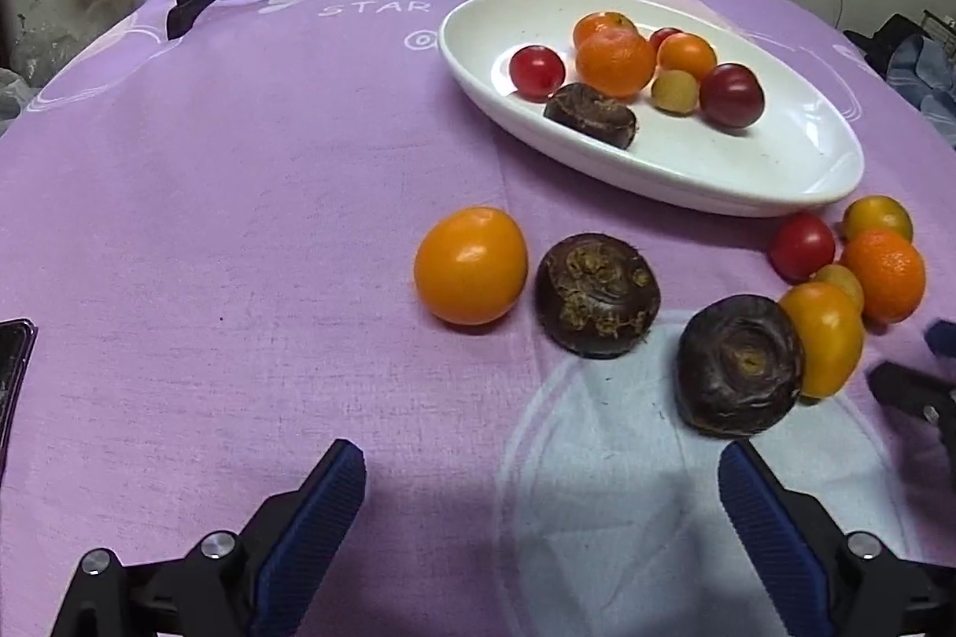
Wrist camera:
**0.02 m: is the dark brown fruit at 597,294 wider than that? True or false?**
true

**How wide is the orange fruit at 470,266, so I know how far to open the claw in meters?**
0.035 m

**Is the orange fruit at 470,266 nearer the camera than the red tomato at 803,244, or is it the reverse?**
the orange fruit

